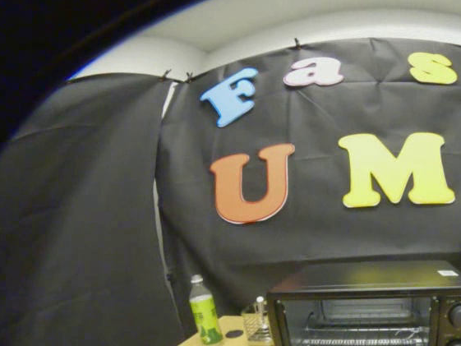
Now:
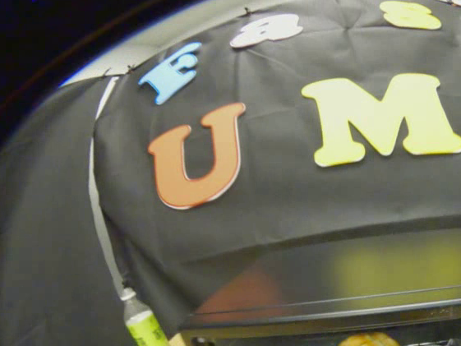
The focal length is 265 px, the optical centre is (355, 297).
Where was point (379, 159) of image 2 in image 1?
[389, 205]
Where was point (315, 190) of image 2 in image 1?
[340, 224]
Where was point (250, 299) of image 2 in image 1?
[310, 285]
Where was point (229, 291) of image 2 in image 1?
[294, 281]
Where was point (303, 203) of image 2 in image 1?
[331, 233]
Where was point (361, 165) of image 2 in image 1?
[376, 209]
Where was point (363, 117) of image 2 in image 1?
[381, 170]
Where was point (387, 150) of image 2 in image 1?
[396, 199]
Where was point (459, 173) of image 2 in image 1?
[448, 219]
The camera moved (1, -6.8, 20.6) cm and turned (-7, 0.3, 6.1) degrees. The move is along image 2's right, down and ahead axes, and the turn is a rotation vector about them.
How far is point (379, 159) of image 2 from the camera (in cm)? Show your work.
In image 1: (389, 205)
Lens distortion: too large to triangulate
Estimated depth ≈ 50.5 cm
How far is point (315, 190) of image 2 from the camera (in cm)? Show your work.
In image 1: (340, 224)
Lens distortion: too large to triangulate
Estimated depth ≈ 53.0 cm
